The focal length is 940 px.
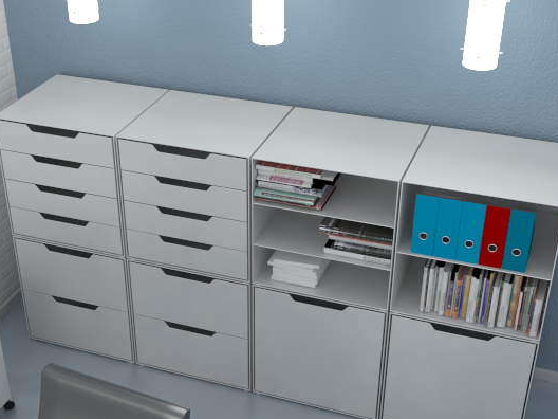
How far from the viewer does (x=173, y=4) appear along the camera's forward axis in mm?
4006

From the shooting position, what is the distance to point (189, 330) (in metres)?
4.48

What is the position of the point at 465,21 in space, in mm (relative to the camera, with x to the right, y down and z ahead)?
(700, -703, 3637)

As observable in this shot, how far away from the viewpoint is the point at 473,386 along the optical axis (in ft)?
12.1

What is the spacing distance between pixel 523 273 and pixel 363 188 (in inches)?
28.3

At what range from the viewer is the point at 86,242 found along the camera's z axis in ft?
13.2

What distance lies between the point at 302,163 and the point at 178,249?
2.32 ft

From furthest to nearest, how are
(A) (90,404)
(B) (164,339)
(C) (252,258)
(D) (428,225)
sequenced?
(B) (164,339) > (C) (252,258) > (D) (428,225) > (A) (90,404)

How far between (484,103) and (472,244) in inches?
25.1

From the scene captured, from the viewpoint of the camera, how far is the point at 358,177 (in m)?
3.85

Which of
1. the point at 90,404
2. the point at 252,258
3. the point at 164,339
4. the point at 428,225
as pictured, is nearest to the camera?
the point at 90,404

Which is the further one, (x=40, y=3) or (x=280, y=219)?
(x=40, y=3)

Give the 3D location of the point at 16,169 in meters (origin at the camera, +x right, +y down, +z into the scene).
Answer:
(-1.12, -0.17, 3.98)

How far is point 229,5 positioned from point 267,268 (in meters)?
1.09

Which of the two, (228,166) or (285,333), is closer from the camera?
(228,166)

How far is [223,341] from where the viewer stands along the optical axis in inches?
159

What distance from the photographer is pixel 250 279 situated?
12.6ft

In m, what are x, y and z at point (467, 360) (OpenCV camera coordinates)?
(0.73, 0.59, 3.65)

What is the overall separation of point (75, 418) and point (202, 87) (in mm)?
1851

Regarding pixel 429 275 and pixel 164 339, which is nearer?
pixel 429 275

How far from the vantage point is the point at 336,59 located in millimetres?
3876

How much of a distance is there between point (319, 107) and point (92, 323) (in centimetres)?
142

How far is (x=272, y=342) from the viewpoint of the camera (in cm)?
394
